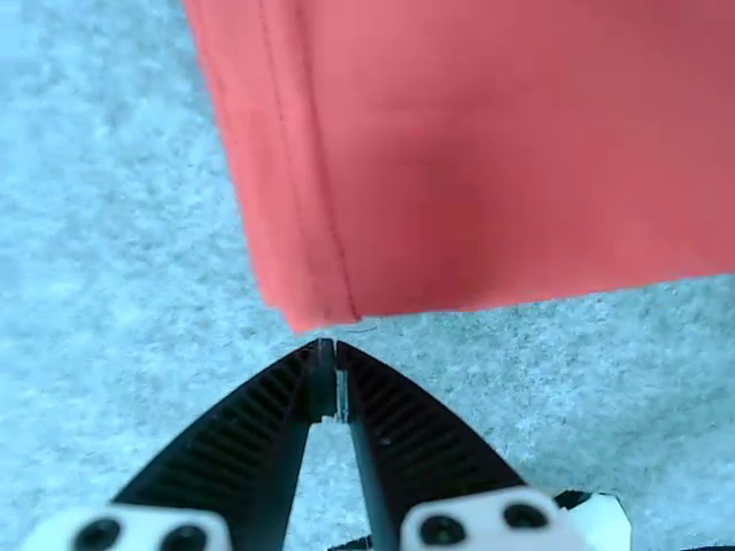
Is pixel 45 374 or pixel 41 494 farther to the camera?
pixel 41 494

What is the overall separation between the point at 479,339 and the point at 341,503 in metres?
0.093

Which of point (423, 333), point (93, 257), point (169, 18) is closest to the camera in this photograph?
point (169, 18)

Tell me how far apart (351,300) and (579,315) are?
72mm

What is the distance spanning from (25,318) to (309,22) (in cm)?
10.7

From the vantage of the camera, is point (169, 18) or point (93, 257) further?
point (93, 257)

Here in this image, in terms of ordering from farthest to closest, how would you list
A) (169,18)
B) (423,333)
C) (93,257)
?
(423,333) > (93,257) > (169,18)

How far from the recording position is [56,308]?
140 mm

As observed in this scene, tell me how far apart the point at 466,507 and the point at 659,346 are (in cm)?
12.7

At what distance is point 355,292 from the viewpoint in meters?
0.142

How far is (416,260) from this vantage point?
0.139 meters

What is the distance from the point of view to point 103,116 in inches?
4.47

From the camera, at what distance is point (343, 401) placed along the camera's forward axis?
4.75 inches

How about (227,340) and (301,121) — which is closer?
(301,121)

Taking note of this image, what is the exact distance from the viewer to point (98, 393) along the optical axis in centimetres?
15.9

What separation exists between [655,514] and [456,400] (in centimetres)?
13.0

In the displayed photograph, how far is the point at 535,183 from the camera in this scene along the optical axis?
0.131m

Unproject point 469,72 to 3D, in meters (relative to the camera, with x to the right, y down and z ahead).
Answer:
(0.025, -0.044, 0.115)

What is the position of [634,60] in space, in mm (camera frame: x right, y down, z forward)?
(63, -47, 117)

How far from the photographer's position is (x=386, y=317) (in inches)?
6.08

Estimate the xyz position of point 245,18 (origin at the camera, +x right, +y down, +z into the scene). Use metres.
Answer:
(-0.021, -0.050, 0.103)

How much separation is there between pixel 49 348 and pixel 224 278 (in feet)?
0.180

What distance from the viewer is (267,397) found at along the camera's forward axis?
108 mm
